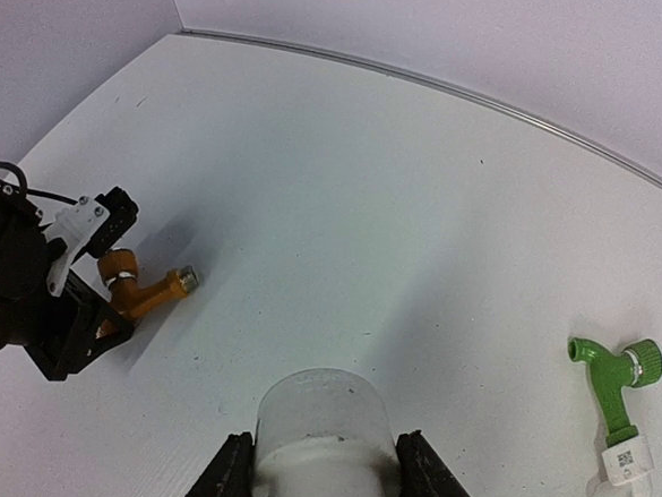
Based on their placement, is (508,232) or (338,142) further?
(338,142)

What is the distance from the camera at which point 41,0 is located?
41.5cm

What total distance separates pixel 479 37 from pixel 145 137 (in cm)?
45.5

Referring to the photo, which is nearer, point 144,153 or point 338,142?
point 338,142

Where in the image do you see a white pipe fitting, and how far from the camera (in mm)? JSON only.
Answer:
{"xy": [323, 427], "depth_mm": 83}

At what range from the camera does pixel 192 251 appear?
36.5cm

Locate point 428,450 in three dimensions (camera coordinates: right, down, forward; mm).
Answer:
(23, 48, 82)

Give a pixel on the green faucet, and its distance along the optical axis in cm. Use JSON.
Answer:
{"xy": [612, 382], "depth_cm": 23.8}

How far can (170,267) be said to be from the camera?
0.358 metres

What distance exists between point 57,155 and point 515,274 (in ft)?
2.065

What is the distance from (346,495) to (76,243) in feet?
0.818

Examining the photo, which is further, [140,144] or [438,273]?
[140,144]

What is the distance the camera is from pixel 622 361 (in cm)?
24.3

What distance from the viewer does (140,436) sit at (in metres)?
0.273

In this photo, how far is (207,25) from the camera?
0.659m

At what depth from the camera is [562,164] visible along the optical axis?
0.388 metres

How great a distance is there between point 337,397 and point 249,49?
0.611 meters

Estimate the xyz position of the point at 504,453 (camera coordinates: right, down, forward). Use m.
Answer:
(0.131, 0.153, 0.246)

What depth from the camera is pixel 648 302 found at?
291 millimetres
